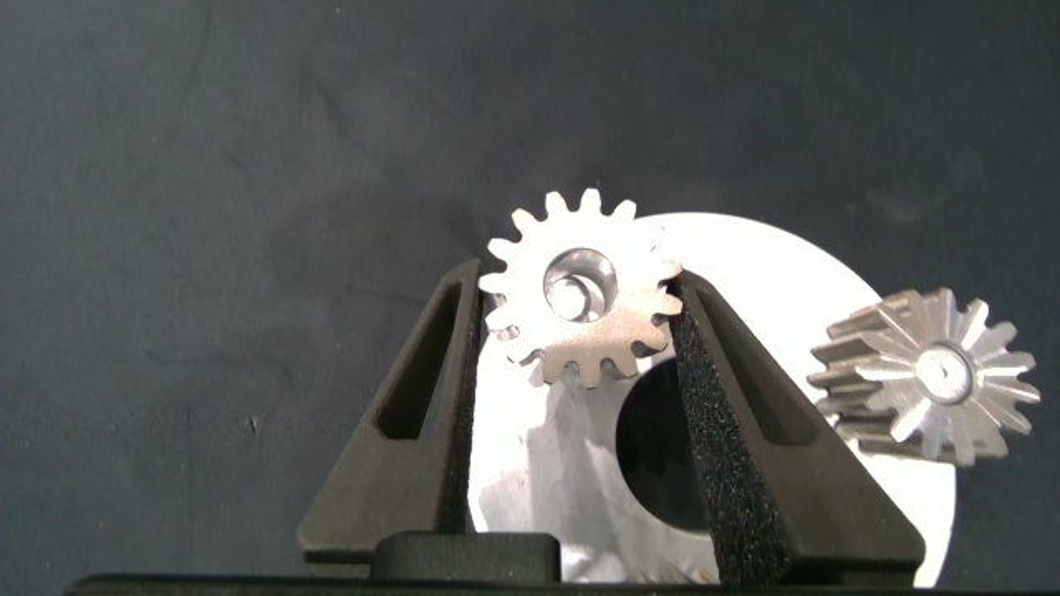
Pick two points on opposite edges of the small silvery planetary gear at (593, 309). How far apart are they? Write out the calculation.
Physical span ≈ 3.9 cm
Opposite edges: (519, 210), (637, 368)
Span in the image = sqrt((637 - 519)^2 + (368 - 210)^2) = 197 px
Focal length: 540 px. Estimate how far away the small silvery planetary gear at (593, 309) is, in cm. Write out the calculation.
Depth = focal length * physical span / span in the image = 540 * 3.9 / 197 = 10.7 cm
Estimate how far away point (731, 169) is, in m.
0.180
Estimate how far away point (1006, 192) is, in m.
0.176
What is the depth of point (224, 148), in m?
0.187
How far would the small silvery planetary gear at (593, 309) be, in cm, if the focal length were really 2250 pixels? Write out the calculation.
Depth = focal length * physical span / span in the image = 2250 * 3.9 / 197 = 44.5 cm
